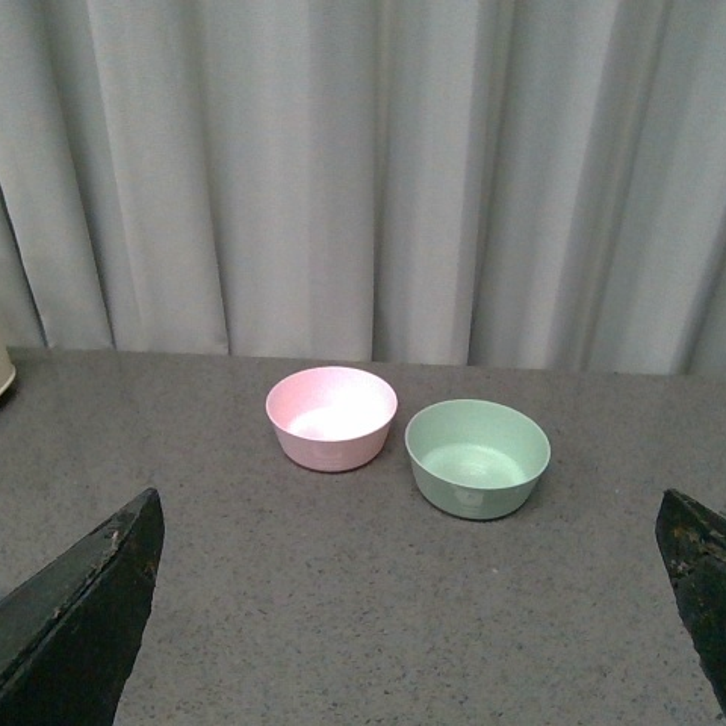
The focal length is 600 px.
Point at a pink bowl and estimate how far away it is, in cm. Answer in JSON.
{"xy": [333, 412], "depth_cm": 60.8}
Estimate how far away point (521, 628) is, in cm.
39.7
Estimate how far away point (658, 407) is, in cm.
62.4
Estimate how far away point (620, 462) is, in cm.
54.7
